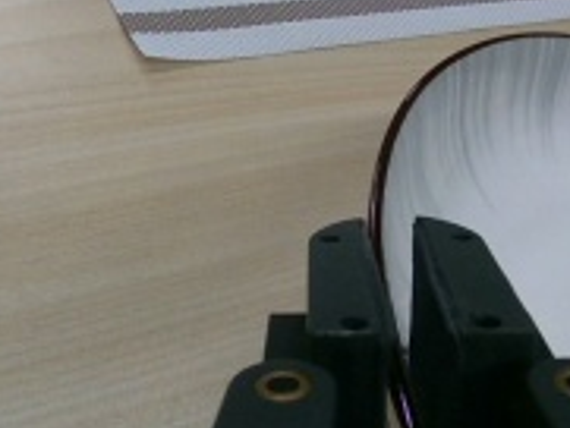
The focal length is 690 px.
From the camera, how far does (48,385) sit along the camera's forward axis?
0.478 feet

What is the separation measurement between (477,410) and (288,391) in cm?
2.1

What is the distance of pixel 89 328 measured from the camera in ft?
0.51

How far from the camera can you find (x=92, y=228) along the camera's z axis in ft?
0.56

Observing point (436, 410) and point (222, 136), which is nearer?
point (436, 410)

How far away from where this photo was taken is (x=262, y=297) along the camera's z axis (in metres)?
0.17

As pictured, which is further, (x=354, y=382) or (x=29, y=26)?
(x=29, y=26)

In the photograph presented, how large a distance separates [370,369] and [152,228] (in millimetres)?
109

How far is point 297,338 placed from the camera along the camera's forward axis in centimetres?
8.6

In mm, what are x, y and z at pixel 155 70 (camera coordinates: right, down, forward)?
(-38, -43, 211)

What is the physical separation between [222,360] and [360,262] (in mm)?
73

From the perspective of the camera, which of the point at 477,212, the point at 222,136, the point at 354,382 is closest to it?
the point at 354,382

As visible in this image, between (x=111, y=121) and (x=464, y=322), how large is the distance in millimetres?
143

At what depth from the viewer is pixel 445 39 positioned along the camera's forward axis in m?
0.25

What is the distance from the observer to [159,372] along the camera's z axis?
152 mm

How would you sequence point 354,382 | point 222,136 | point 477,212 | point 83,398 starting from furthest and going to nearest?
point 222,136 → point 477,212 → point 83,398 → point 354,382

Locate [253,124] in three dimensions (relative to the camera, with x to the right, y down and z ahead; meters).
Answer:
(-0.009, -0.026, 0.205)

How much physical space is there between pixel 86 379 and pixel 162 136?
74 mm

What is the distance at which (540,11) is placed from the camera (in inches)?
11.03

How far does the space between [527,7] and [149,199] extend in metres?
0.19

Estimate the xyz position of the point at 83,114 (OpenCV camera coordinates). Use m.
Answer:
(-0.055, -0.027, 0.194)

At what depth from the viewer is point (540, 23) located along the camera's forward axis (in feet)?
0.90
